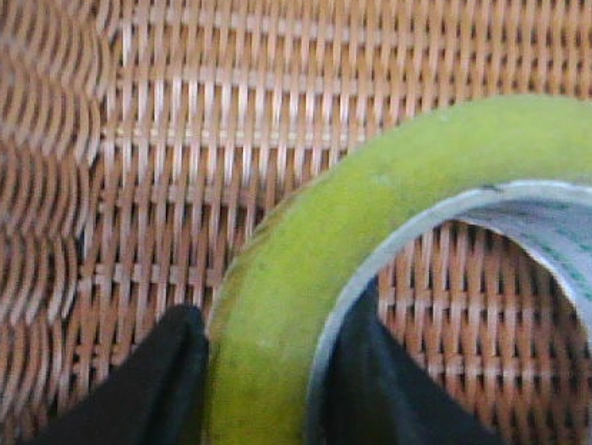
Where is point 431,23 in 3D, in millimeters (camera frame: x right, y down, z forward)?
(45, -66, 232)

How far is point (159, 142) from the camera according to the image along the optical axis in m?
0.210

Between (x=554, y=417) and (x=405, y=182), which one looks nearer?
(x=405, y=182)

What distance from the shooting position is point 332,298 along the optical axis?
0.111 m

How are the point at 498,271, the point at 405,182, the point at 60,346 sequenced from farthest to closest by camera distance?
the point at 498,271, the point at 60,346, the point at 405,182

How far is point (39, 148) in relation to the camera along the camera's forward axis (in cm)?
18.3

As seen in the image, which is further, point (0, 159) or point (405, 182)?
point (0, 159)

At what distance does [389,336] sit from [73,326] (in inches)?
4.45

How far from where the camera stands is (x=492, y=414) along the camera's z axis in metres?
0.199

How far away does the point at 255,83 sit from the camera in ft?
0.728

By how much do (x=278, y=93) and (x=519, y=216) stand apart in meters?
0.094

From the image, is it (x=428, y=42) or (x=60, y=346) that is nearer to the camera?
(x=60, y=346)

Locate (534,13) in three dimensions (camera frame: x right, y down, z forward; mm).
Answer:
(80, -70, 237)

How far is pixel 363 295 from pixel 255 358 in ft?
0.069

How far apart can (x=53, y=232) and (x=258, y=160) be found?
63mm

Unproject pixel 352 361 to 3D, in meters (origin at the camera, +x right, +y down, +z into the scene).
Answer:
(0.008, 0.020, 0.104)

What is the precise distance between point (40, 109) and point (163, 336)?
4.04 inches

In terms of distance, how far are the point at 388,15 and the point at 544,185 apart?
133 millimetres

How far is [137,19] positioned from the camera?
0.221 meters

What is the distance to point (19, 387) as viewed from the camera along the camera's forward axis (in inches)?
6.79

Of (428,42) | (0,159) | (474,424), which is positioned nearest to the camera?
(474,424)

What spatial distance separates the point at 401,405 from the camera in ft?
0.293

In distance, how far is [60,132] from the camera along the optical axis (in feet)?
0.629
